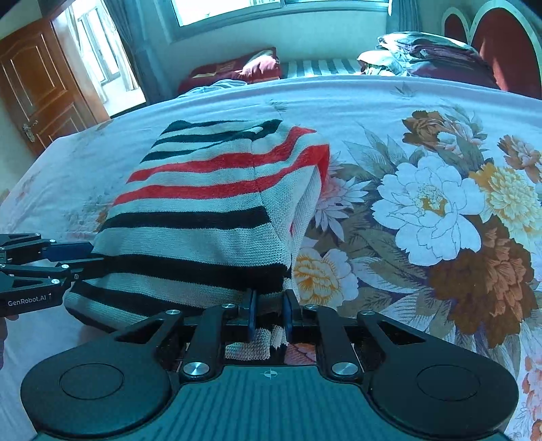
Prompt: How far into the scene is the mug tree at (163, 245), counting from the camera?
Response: No mug tree in view, so I can't say.

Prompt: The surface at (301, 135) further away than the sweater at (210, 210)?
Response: Yes

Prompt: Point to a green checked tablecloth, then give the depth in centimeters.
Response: I can't find the green checked tablecloth in this picture.

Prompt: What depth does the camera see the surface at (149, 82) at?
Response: Roughly 154.3 cm from the viewpoint.

